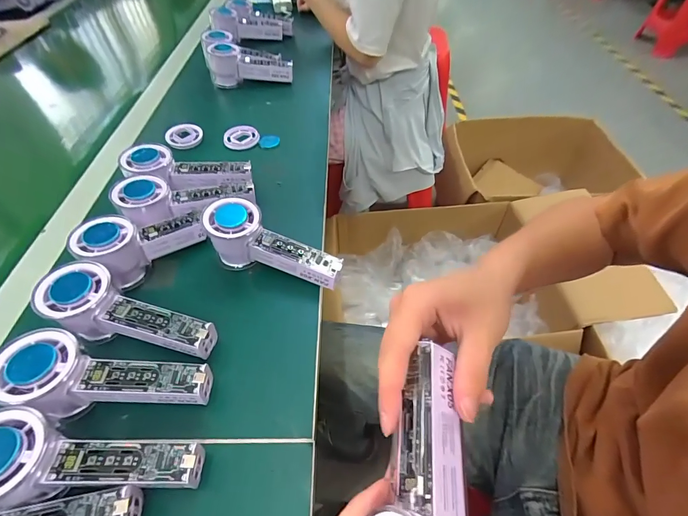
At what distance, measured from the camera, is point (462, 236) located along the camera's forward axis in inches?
42.68

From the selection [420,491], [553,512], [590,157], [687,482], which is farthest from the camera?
[590,157]

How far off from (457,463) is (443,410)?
0.089 ft

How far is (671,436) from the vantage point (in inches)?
10.05

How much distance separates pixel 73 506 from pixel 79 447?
3.5 centimetres

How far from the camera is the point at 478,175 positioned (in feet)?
4.85

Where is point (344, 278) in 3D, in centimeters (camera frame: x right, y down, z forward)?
(0.2, 6.2, 108.2)

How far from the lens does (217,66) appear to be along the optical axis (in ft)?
2.06

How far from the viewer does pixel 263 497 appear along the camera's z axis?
0.878 feet

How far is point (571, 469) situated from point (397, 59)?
78.2 centimetres

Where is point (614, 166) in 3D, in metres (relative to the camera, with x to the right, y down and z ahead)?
(1.046, -0.352, 1.381)

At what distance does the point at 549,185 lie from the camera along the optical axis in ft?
4.81

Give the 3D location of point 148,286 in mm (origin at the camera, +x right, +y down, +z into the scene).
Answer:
(-206, 30, 376)

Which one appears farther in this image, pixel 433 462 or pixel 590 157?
pixel 590 157

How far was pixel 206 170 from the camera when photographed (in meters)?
0.45

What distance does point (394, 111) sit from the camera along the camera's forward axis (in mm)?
866

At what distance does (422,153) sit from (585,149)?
849 millimetres

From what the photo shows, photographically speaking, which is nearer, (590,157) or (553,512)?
(553,512)

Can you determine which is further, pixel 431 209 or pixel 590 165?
pixel 590 165

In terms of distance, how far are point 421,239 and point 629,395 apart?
67.2 centimetres

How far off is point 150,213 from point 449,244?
81.8 centimetres

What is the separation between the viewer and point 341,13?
0.71m

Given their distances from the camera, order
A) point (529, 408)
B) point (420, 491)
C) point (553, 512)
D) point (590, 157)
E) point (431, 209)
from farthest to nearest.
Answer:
point (590, 157), point (431, 209), point (529, 408), point (553, 512), point (420, 491)
